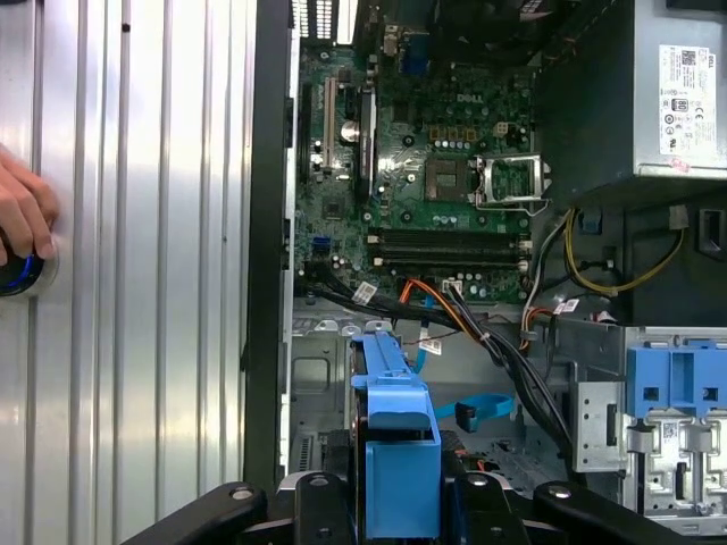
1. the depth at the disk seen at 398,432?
130 millimetres.
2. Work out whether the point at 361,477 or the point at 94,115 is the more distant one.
The point at 94,115.
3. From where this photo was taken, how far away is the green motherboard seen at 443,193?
443 millimetres.
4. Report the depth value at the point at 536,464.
421 millimetres.
